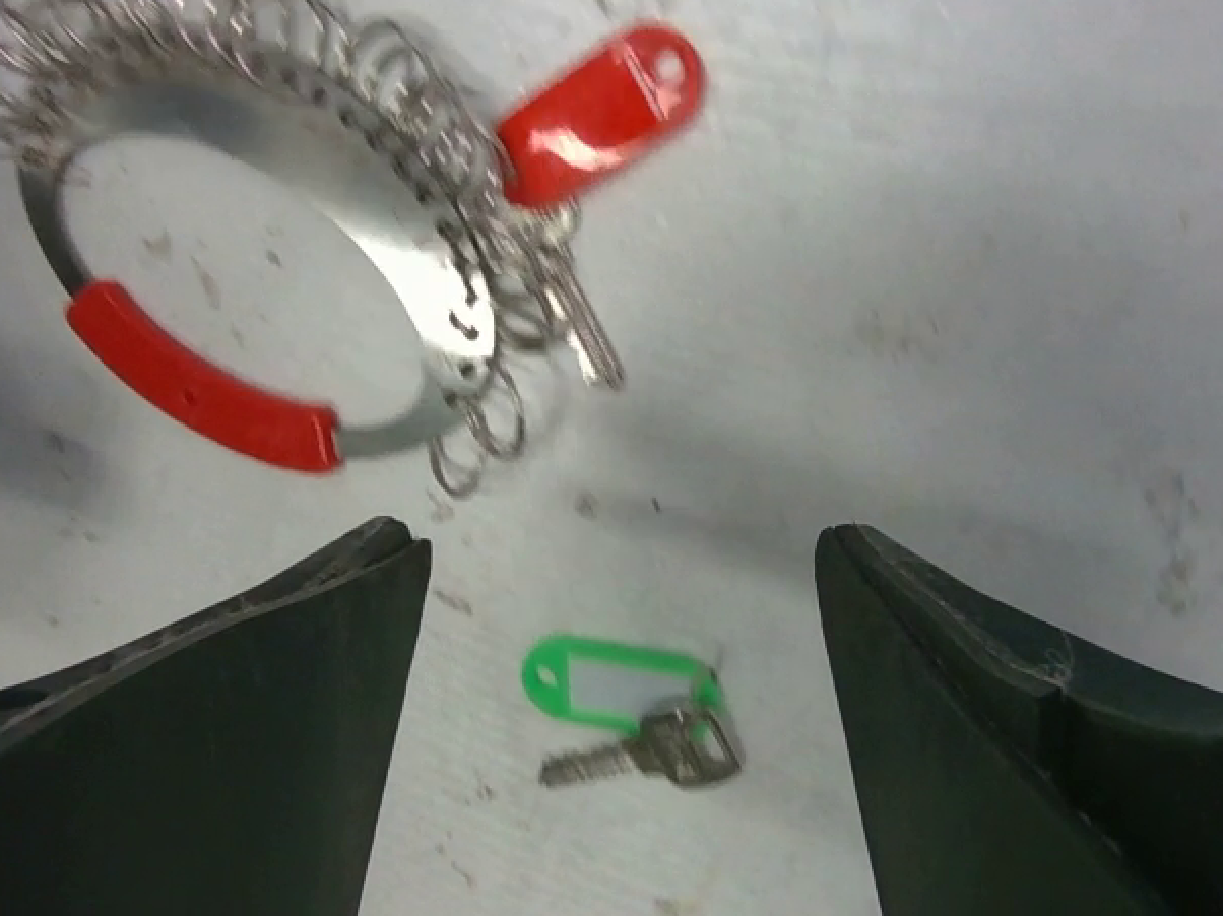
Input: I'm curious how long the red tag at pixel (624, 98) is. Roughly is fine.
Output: My estimate is 2 inches.
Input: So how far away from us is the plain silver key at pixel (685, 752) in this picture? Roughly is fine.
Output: I'd say 8 inches.
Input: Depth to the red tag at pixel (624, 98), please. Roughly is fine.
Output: The depth is 7 inches.
